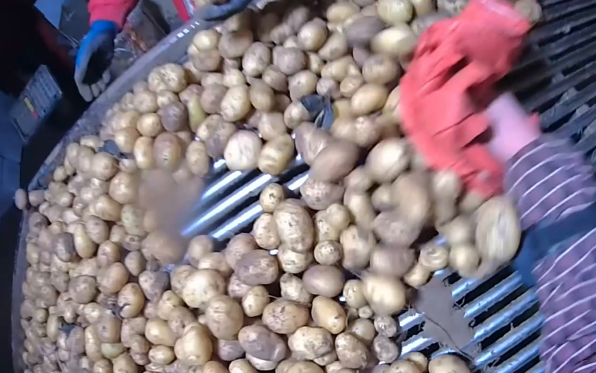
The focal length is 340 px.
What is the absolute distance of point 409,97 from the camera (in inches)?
12.58

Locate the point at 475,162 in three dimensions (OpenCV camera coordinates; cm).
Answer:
(17.2, -2.5, 29.2)

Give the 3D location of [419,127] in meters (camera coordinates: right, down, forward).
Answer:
(0.117, -0.060, 0.311)

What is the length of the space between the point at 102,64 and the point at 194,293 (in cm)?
50.0

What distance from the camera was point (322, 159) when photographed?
0.36 meters

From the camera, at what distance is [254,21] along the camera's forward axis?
47.4cm

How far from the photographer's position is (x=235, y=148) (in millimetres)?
439

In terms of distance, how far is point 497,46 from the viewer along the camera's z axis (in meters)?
0.24

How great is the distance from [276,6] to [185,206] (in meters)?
0.33

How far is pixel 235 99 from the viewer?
0.42 meters

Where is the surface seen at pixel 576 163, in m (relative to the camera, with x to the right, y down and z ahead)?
(0.259, -0.026, 0.236)

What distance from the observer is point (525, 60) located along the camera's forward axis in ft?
1.30

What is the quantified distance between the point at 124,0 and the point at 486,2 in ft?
2.08

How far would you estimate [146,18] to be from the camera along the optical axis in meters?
1.04

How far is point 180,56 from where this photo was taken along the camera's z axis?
0.56 meters
